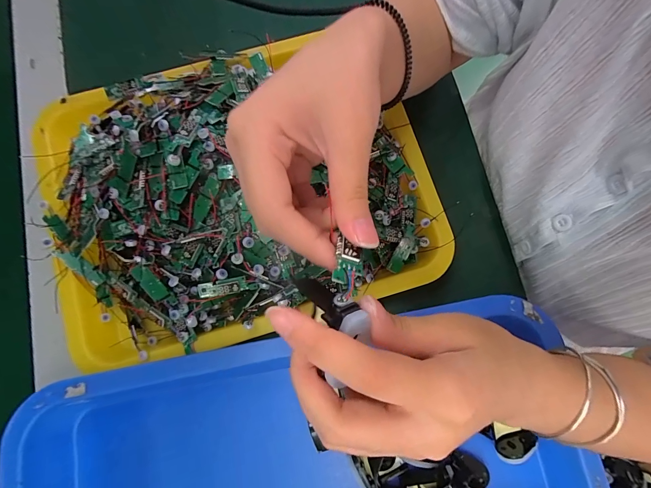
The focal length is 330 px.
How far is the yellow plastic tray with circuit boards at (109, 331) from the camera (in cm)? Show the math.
Endpoints: (51, 259), (426, 162)
Real size ≈ 33.0 cm
Size in pixels = √((426 - 51)² + (259 - 162)²) = 387 px
Distance from the camera = focal length × real size / size in pixels = 330 × 33.0 / 387 = 28.1 cm
